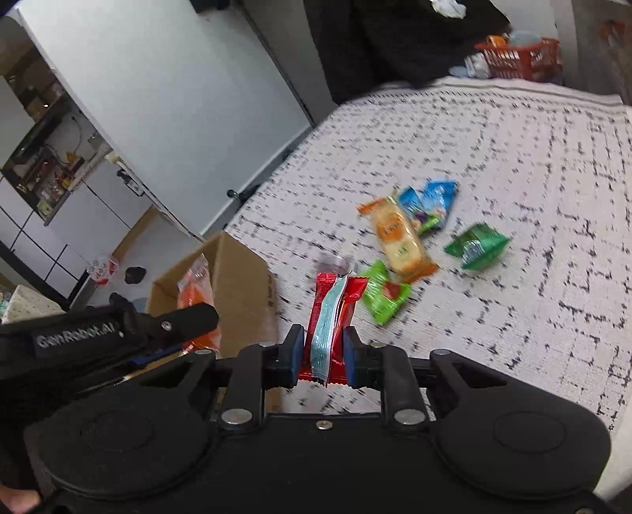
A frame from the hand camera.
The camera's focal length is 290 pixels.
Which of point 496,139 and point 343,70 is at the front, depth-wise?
Point 496,139.
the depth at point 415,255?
Roughly 26.8 cm.
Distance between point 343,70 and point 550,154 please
Roughly 45.7 cm.
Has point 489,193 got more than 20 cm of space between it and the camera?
Yep.
